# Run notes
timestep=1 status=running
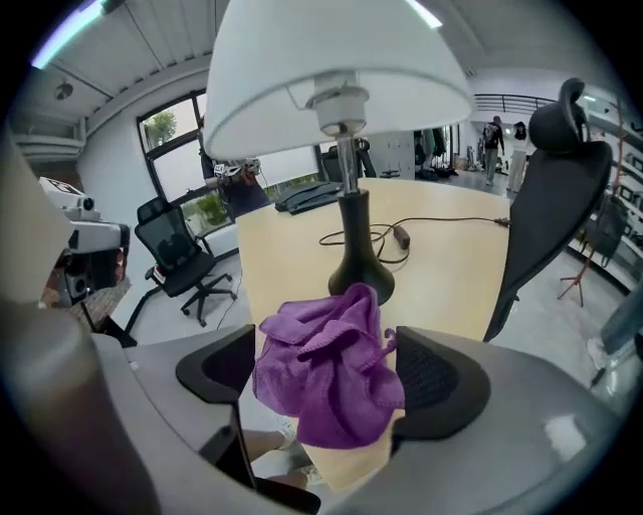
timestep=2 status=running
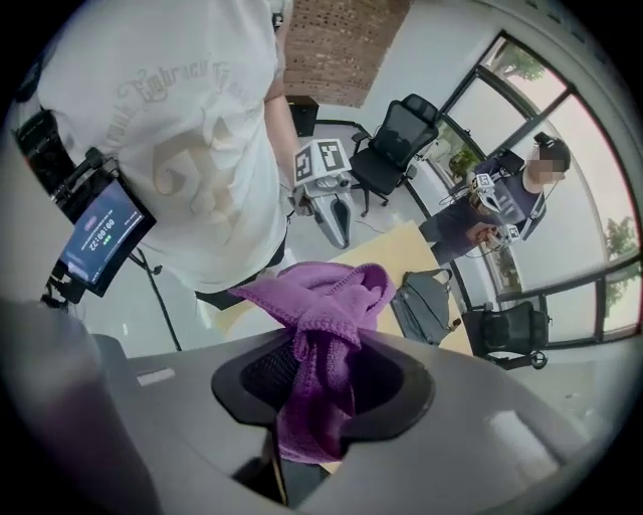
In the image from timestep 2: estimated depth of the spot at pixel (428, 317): 1.8 ft.
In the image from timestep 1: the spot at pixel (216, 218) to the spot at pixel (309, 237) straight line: 8.1 ft.
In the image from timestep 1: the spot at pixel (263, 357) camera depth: 0.4 ft.
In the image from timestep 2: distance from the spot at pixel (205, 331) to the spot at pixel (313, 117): 8.7 ft.
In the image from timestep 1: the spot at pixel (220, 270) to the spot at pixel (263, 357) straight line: 7.1 ft.
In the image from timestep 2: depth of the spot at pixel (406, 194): 6.4 ft.
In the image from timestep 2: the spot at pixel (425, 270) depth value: 2.2 ft.
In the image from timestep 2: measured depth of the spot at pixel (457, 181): 5.2 ft.
